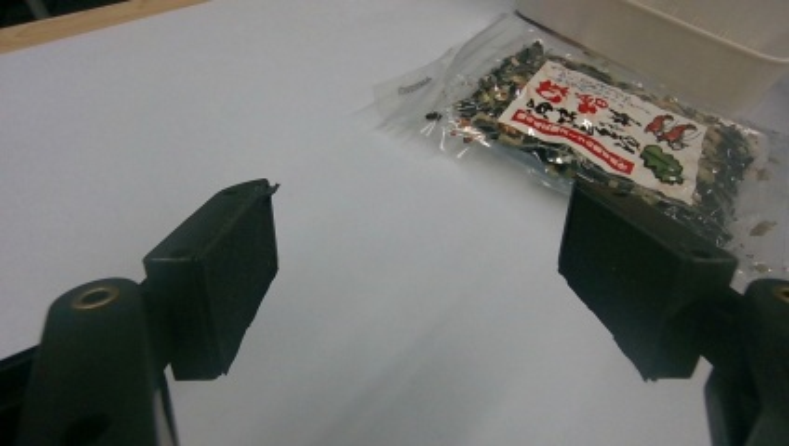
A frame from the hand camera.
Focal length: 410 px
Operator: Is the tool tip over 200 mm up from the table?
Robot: No
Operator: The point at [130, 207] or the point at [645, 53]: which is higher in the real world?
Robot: point at [645, 53]
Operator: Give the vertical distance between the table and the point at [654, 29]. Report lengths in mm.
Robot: 42
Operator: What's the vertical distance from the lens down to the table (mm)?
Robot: 168
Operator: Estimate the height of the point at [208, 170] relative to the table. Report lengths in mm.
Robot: 0
